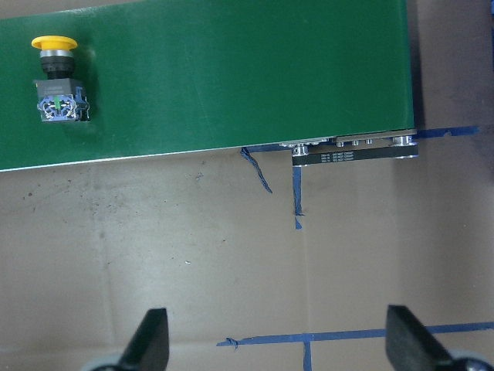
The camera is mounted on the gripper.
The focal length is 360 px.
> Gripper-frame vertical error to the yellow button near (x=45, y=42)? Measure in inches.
6.8 in up
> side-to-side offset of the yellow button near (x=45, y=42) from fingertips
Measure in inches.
8.2 in to the left
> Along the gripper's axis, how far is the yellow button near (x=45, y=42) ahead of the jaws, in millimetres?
203 mm
